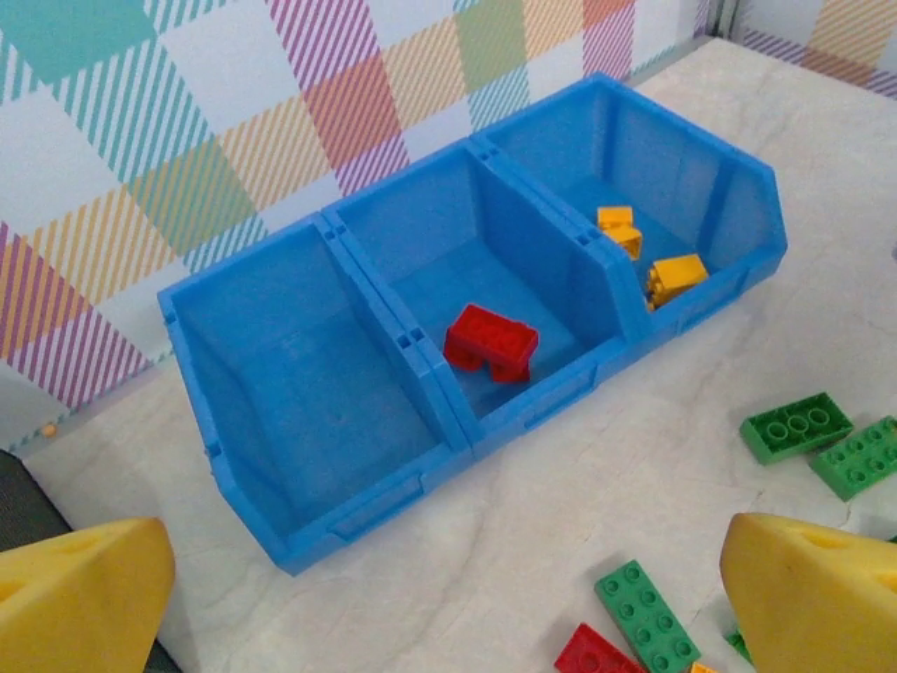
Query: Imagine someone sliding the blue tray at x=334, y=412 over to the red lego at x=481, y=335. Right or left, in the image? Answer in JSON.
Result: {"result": "right"}
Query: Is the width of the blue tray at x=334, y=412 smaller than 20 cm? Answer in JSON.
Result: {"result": false}
